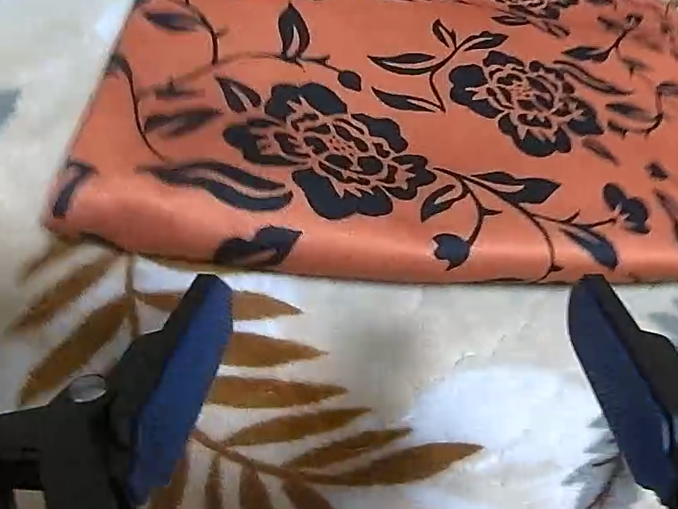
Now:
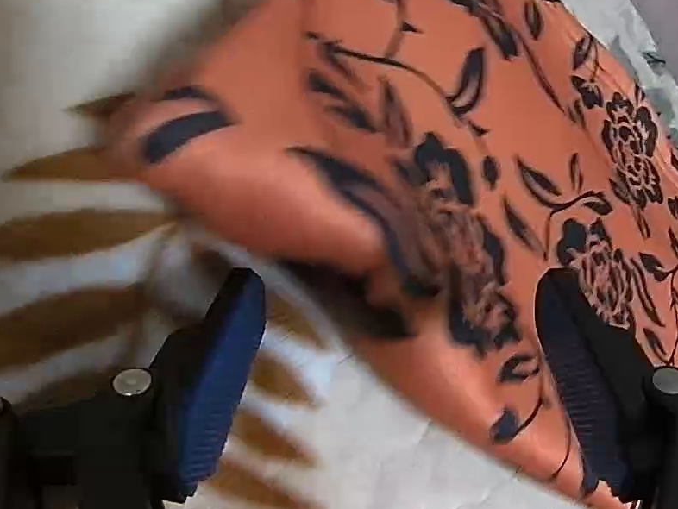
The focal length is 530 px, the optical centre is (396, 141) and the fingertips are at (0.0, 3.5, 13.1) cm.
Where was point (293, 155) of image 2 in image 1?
[141, 174]
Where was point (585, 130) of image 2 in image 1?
out of view
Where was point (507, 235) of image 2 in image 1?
[393, 112]
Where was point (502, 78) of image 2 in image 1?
[324, 14]
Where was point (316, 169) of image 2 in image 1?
[155, 178]
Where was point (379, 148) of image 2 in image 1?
[220, 128]
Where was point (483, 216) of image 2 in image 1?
[358, 112]
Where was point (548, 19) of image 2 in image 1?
out of view
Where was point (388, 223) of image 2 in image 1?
[219, 182]
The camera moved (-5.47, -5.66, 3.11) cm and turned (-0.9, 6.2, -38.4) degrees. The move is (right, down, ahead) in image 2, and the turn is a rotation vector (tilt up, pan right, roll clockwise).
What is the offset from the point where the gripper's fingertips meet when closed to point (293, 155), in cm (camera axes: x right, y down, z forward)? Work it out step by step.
In image 1: (141, 174)
Lens distortion: too large to triangulate
Estimated depth ≈ 11.5 cm
Right of the camera = (x − centre x) × depth / focal length = (293 − 396) × 11.5 / 530 = -2.2 cm
Down from the camera = (y − centre y) × depth / focal length = (155 − 141) × 11.5 / 530 = 0.3 cm
Offset = (right, down, depth) − fingertips = (-2.2, 0.3, 11.5) − (0.0, 3.5, 13.1) = (-2.2, -3.2, -1.6) cm
Would the fingertips close on that exact spot? no
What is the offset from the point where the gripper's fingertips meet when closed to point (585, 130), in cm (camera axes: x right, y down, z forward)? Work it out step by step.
In image 1: out of view, so can't triangulate
Estimated depth ≈ 26.8 cm
Right of the camera ≈ 10.0 cm
Down from the camera ≈ -0.6 cm
Offset = (right, down, depth) − fingertips = (10.0, -0.6, 26.8) − (0.0, 3.5, 13.1) = (10.0, -4.1, 13.7) cm
Would the fingertips close on that exact spot? no
